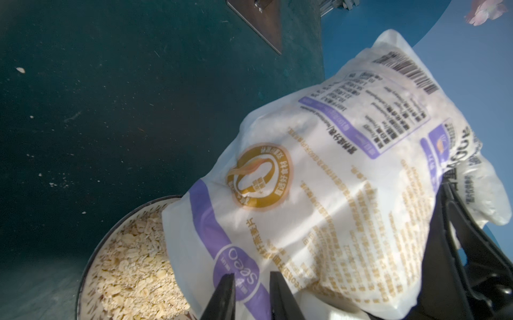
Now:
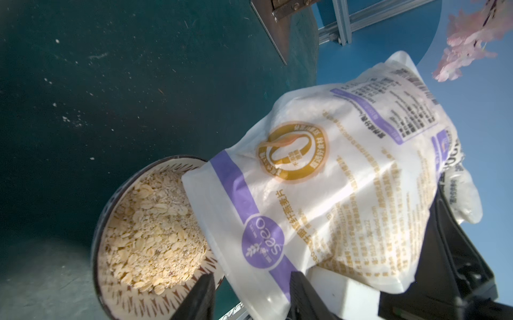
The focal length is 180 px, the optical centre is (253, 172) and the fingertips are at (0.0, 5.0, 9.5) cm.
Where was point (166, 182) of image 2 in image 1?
[148, 226]
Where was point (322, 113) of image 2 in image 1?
[287, 130]
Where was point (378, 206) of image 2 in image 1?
[356, 230]
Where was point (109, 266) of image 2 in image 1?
[106, 313]
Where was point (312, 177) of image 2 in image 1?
[279, 205]
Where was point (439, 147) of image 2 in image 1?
[434, 148]
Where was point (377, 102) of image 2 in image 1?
[349, 108]
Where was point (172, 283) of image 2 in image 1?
[175, 313]
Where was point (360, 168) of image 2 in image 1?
[327, 193]
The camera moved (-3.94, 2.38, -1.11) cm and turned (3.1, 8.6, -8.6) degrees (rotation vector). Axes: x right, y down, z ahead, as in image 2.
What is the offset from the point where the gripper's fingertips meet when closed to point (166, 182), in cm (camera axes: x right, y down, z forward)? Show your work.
In image 1: (148, 226)
Lens distortion: small
With the camera's turn undone = (148, 226) rotated by (-3.1, -8.6, 8.6) degrees = (97, 223)
Disparity in x = 97 - 166 = -69 px
Pixels from centre = 97 - 253 = -156 px
Depth = (focal length · move right - pixels from centre · move ahead) / disparity = (180 · (-3.94) - (-156) · (-1.11)) / (-69) = (-709.2 - 173.16) / (-69) = -882.36 / (-69) = 12.8 cm
Right of the camera = (x - centre x) · depth / focal length = (166 - 253) · 12.8 / 180 = -6.2 cm
Down from the camera = (y - centre y) · depth / focal length = (182 - 172) · 12.8 / 180 = 0.7 cm
From the fingertips = (right, down, depth) - fingertips = (-6.2, 0.7, 12.8) - (0.0, 5.0, 9.5) = (-6.2, -4.3, 3.3) cm
Between the fingers? no
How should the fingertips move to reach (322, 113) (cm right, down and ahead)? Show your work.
In image 1: (287, 130)
Lens distortion: small
With the camera's turn undone = (287, 130) rotated by (-3.1, -8.6, 8.6) degrees = (264, 144)
Disparity in x = 264 - 322 = -58 px
Pixels from centre = 264 - 253 = 11 px
Depth = (focal length · move right - pixels from centre · move ahead) / disparity = (180 · (-3.94) - 11 · (-1.11)) / (-58) = (-709.2 - (-12.21)) / (-58) = -696.99 / (-58) = 12.0 cm
Right of the camera ≈ 4.6 cm
Down from the camera ≈ -3.7 cm
From the fingertips = (right, down, depth) - fingertips = (4.6, -3.7, 12.0) - (0.0, 5.0, 9.5) = (4.6, -8.7, 2.5) cm
Between the fingers? no
